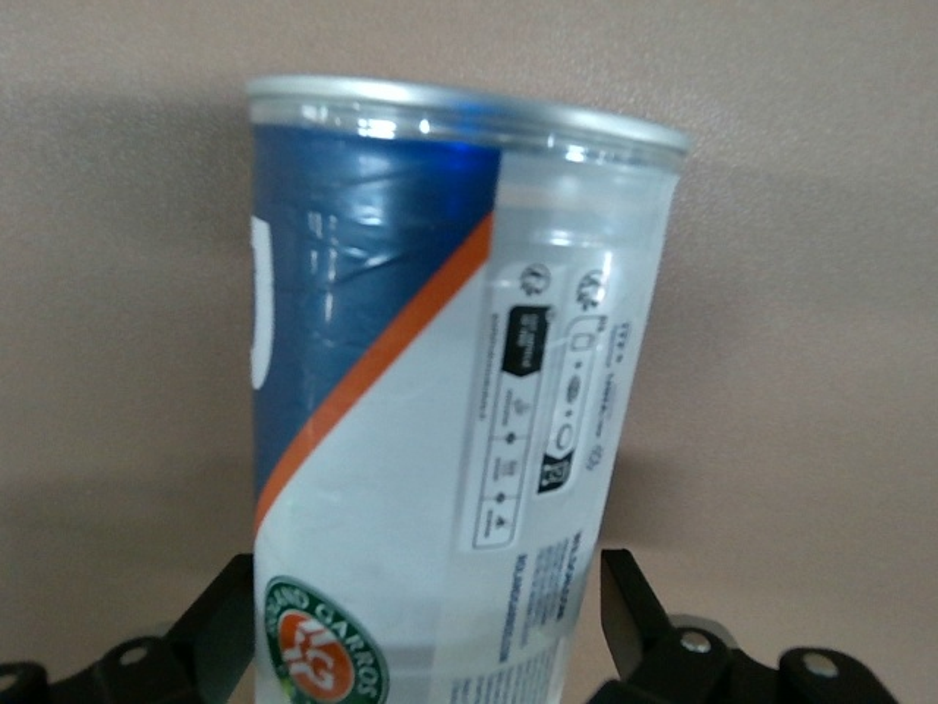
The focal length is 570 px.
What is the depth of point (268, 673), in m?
0.112
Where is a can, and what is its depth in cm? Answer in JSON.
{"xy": [440, 368], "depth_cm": 8.7}
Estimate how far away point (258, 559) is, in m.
0.111
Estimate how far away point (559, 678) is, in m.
0.126
